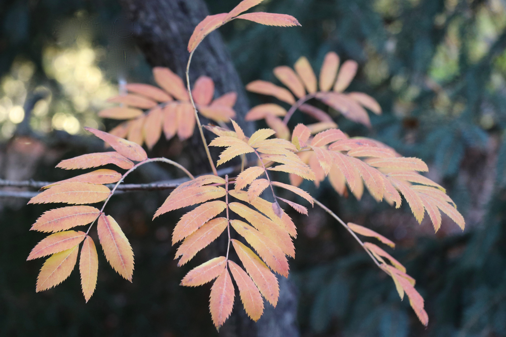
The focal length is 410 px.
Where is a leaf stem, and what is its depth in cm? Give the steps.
Location: (196, 115)
Endpoints: (190, 53), (214, 174)
Size in pixels = √((214 − 190)² + (174 − 53)²) = 123 px
Actual size ≈ 8.2 cm
Depth = focal length × actual size ÷ size in pixels = 410 × 8.2 ÷ 123 = 27.3 cm
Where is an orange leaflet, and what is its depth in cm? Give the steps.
Location: (72, 193)
Endpoints: (30, 199), (110, 190)
Size in pixels = √((110 − 30)² + (199 − 190)²) = 81 px
Actual size ≈ 4.4 cm
Depth = focal length × actual size ÷ size in pixels = 410 × 4.4 ÷ 81 = 22.3 cm
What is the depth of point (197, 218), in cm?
21.8
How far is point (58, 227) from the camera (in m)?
0.215
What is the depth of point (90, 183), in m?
0.235
